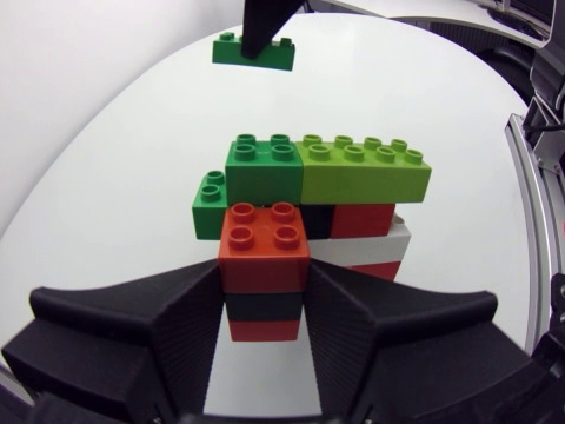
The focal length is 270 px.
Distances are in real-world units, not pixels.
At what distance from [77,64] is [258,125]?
0.505 metres

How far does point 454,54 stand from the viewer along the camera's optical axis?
47.5cm

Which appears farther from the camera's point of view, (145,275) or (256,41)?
(145,275)

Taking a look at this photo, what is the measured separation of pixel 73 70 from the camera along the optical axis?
423 mm

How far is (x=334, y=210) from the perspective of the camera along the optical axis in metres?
0.122

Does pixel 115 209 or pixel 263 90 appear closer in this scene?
pixel 115 209

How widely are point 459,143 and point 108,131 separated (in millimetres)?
648

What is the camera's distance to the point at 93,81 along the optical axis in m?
0.493

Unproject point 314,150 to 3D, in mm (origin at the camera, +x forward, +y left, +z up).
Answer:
(113, -14, 27)

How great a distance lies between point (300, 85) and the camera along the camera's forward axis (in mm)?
439

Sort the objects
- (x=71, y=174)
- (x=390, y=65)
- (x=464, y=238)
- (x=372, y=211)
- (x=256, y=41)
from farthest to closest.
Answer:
(x=390, y=65), (x=71, y=174), (x=464, y=238), (x=256, y=41), (x=372, y=211)

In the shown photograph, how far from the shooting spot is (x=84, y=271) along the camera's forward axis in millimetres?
280

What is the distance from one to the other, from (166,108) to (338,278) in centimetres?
50.9

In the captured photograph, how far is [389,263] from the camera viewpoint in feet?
0.455

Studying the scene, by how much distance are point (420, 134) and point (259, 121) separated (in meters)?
0.243

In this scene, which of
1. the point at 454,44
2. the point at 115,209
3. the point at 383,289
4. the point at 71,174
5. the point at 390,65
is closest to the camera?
the point at 383,289

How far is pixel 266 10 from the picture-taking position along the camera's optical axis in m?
0.136

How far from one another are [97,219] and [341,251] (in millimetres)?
359

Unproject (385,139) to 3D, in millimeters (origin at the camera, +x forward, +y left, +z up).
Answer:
(338, -142, 96)

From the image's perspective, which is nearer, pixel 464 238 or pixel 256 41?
pixel 256 41

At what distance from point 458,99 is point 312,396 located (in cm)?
49.1

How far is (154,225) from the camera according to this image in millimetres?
308

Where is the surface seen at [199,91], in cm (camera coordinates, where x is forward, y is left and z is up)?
(48.1, 16.5, 24.2)
